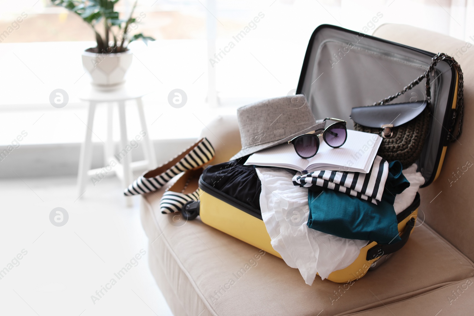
From the camera, how far is the yellow suitcase shell at (262, 237)?
(1) 4.90m (2) 1.24m (3) 2.46m
2

What's the range from the camera to the open notebook at (325, 156)?
(1) 1.27m (2) 0.90m
1

Tell me the distance from the viewpoint to the gray felt hat at (274, 123).
(1) 1.38m (2) 0.68m
1

